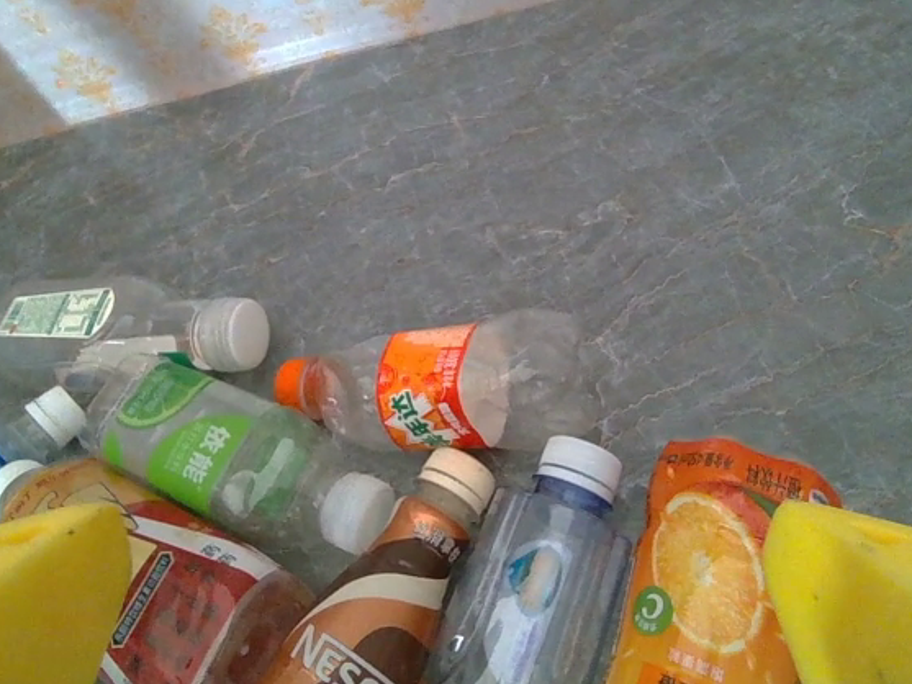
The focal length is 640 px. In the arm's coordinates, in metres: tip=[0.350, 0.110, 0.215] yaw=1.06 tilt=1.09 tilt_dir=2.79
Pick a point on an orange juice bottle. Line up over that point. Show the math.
Orange juice bottle: pixel (701, 625)
Spot straight below the gripper: (582, 651)
Offset right in the picture ≈ 0.040 m
Offset up in the picture ≈ 0.004 m
Picture right, in the arm's axes = (cos(yaw), sin(yaw)) = (cos(1.06), sin(1.06)) = (0.489, 0.872)
Picture up, in the arm's axes = (-sin(yaw), cos(yaw)) = (-0.872, 0.489)
Move = offset right × picture right + offset up × picture up = 0.040 × (0.489, 0.872) + 0.004 × (-0.872, 0.489) = (0.016, 0.037) m
Goal = tip + move = (0.350, 0.110) + (0.016, 0.037) = (0.366, 0.147) m
Length of the move = √(0.016² + 0.037²) = 0.040 m
Lined up to begin with (within 0.02 m)? 0.040 ≥ 0.02, so no
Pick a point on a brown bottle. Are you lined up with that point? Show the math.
Brown bottle: pixel (365, 634)
Spot straight below the gripper: (582, 651)
Offset right in the picture ≈ -0.074 m
Offset up in the picture ≈ 0.007 m
Picture right, in the arm's axes = (cos(yaw), sin(yaw)) = (cos(1.06), sin(1.06)) = (0.489, 0.872)
Picture up, in the arm's axes = (-sin(yaw), cos(yaw)) = (-0.872, 0.489)
Move = offset right × picture right + offset up × picture up = -0.074 × (0.489, 0.872) + 0.007 × (-0.872, 0.489) = (-0.042, -0.061) m
Goal = tip + move = (0.350, 0.110) + (-0.042, -0.061) = (0.308, 0.049) m
Length of the move = √((-0.042)² + (-0.061)²) = 0.074 m
Lined up (within 0.02 m)? 0.074 ≥ 0.02, so no
